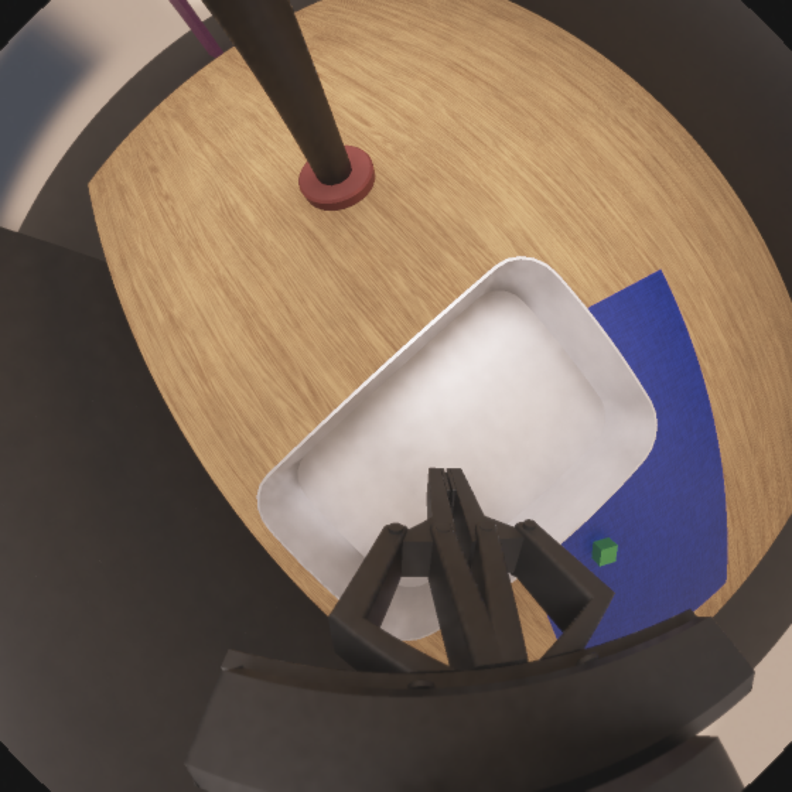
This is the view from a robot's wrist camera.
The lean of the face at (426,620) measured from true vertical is 0 deg.
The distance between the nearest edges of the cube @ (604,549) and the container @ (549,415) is 0.10 m.
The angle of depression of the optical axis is 84 deg.
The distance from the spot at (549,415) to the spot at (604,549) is 0.18 m.
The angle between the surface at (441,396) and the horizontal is 0 deg.
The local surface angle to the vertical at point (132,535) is 0 deg.
